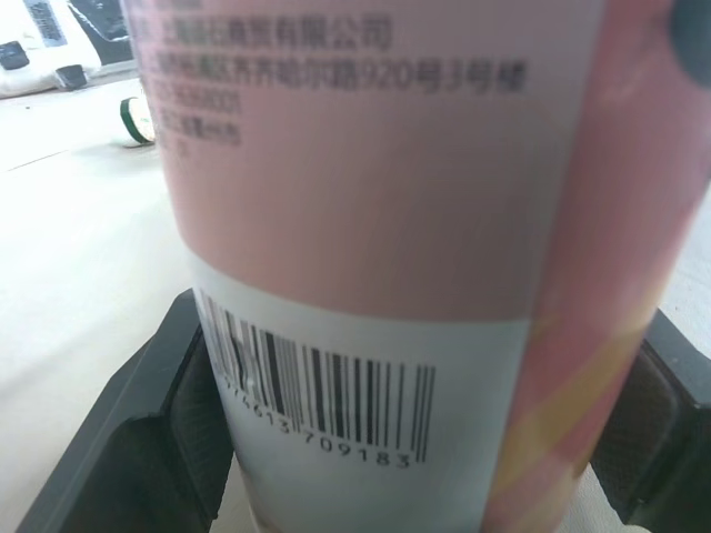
Tell me the distance between the camera and the spot at pixel (258, 394). Report lengths in inches. Tell me briefly. I'd say 2.1 inches.
Of the two, the spot at pixel (436, 132) and the spot at pixel (196, 453), which one is farther back? Tell me briefly. The spot at pixel (196, 453) is the more distant one.
How far are the spot at pixel (196, 453) and the spot at pixel (258, 394) from each other? Report lengths in inches. Tell me briefly. approx 0.7 inches
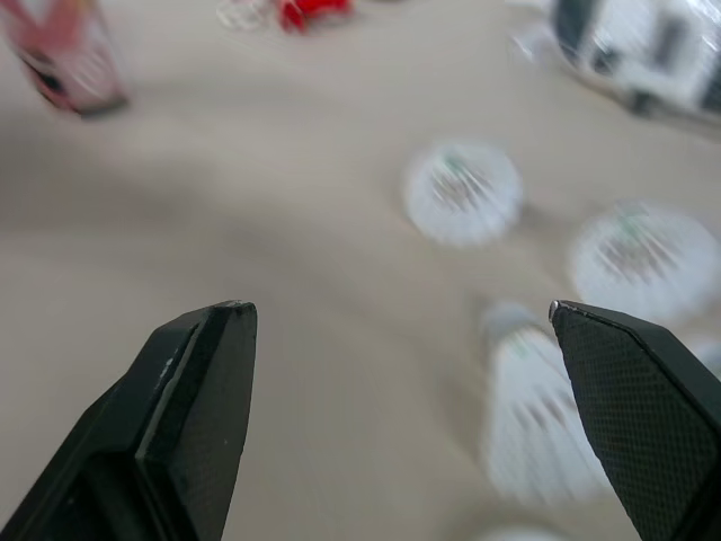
Tell me the distance between the camera and the spot at pixel (54, 73). Report lengths in inches. Tell me briefly. I'd say 12.6 inches.
Of the two, the spot at pixel (670, 342) and the spot at pixel (65, 77), which one is farther back? Tell me briefly. The spot at pixel (65, 77) is the more distant one.
How far are the spot at pixel (670, 342) and the spot at pixel (471, 401) from each other? Report lengths in inches. Tell me briefly. approx 4.5 inches
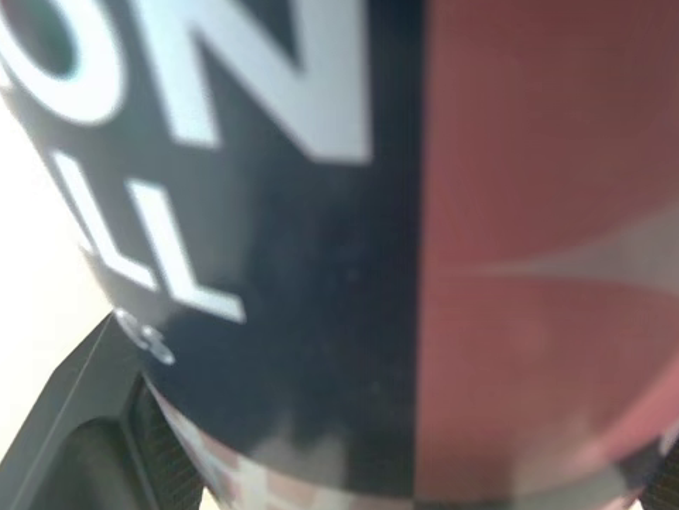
Tell me the distance between the camera and the spot at pixel (513, 304). Report lengths in inches. Tell me briefly. I'd say 1.7 inches.
Of the two, the spot at pixel (678, 506) and the spot at pixel (617, 178), which one is farther back? Tell me briefly. The spot at pixel (678, 506) is the more distant one.
How far are the spot at pixel (377, 52) and the spot at pixel (617, 178) from each other? Report lengths in inches. Tell me briefly. approx 0.7 inches
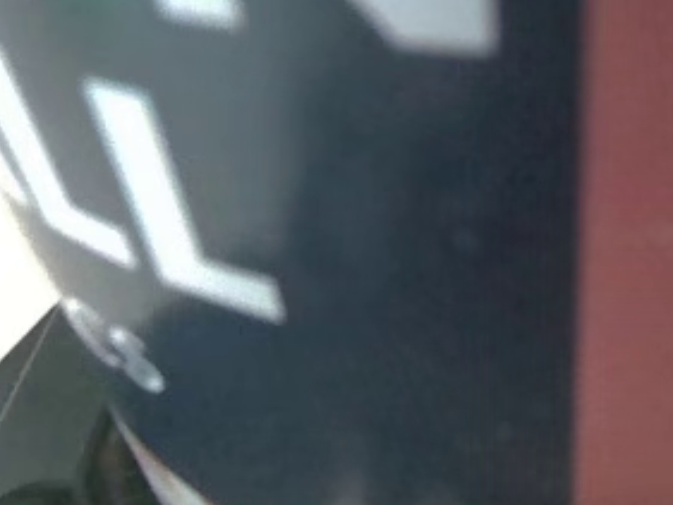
Tell me the distance between the camera and the spot at pixel (166, 34). Report lengths in inches. Tell me briefly. I'd say 1.6 inches.
Of the two, the spot at pixel (640, 281) and the spot at pixel (190, 503), which one is farther back? Tell me briefly. The spot at pixel (190, 503) is the more distant one.
How far are the spot at pixel (657, 242) and the spot at pixel (15, 503) from each other? Report lengths in inches. Tell me briefly. approx 1.7 inches
